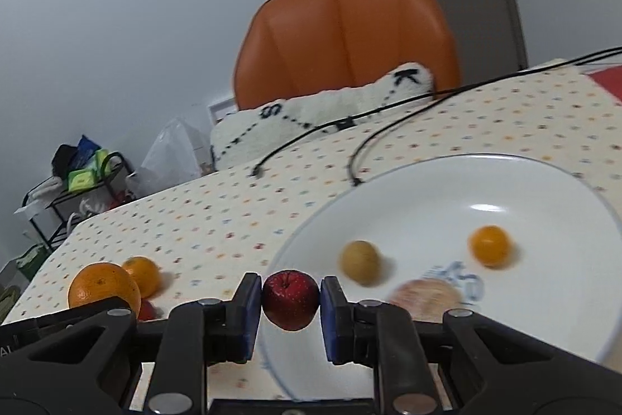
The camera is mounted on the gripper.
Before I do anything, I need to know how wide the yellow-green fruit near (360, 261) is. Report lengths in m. 0.029 meters
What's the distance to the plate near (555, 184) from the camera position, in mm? 217 millimeters
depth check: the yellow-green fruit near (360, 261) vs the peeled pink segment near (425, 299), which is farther The yellow-green fruit
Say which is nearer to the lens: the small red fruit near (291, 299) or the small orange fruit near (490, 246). The small red fruit
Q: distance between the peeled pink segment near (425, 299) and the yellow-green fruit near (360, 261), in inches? 2.1 inches
